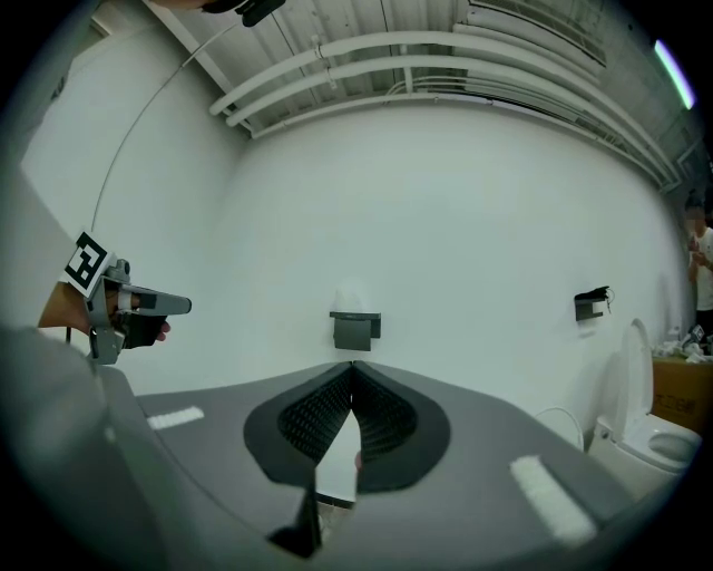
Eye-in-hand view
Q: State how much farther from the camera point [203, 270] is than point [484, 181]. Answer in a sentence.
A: Point [203, 270] is 351 millimetres farther back.
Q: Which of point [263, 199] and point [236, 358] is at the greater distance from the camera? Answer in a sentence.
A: That would be point [263, 199].
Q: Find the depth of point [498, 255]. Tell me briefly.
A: Roughly 652 millimetres from the viewpoint.
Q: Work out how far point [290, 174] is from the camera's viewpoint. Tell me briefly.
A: 1039 millimetres from the camera.
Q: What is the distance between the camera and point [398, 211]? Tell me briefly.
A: Estimated at 806 millimetres.
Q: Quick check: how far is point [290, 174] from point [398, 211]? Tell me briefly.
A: Close to 833 millimetres.
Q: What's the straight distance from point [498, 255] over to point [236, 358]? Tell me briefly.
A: Just about 1553 millimetres.
